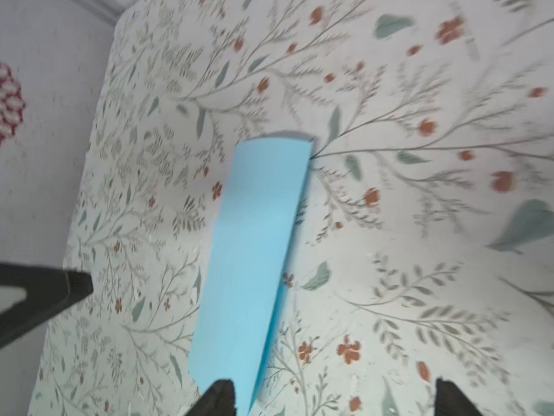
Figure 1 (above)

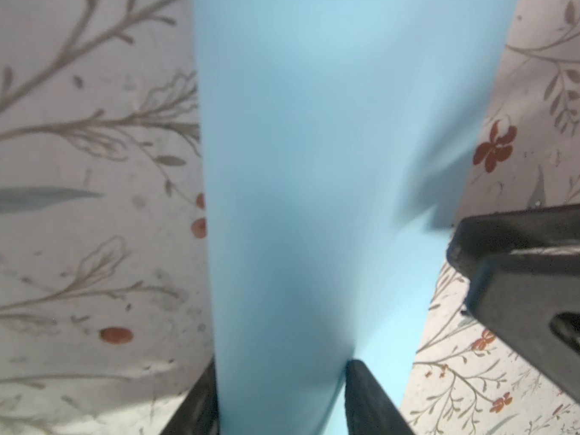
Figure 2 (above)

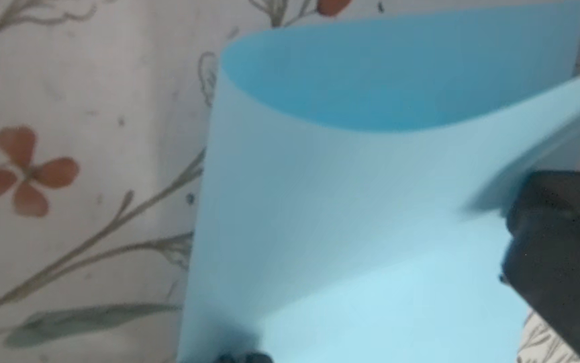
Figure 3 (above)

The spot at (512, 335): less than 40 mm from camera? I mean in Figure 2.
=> no
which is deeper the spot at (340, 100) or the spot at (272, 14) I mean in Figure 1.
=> the spot at (272, 14)
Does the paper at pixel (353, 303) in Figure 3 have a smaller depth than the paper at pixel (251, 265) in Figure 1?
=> yes
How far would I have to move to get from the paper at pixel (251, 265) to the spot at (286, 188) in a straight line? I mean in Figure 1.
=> 66 mm
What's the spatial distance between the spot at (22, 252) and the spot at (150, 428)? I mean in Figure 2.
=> 69 mm
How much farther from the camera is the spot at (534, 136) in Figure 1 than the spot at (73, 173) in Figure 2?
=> 77 mm
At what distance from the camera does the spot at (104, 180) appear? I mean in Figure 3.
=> 72 mm
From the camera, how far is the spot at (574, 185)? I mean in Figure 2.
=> 119 mm
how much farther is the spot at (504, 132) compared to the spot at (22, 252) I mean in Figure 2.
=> 32 mm
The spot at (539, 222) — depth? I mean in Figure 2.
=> 79 mm
